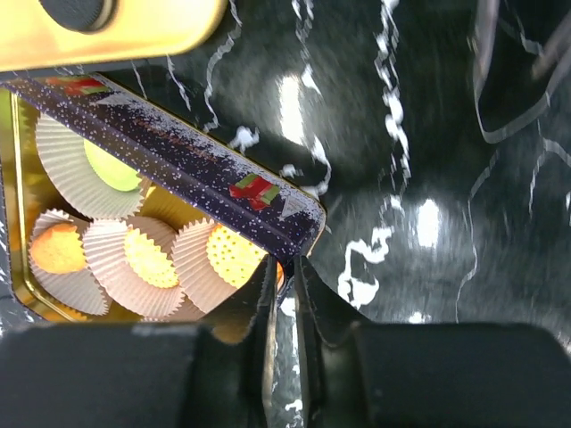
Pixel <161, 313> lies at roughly 21.6 cm from the camera.
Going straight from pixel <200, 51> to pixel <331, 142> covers 8.1 cm.
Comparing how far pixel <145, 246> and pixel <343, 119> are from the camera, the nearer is pixel <343, 119>.
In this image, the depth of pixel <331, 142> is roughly 17.1 cm.
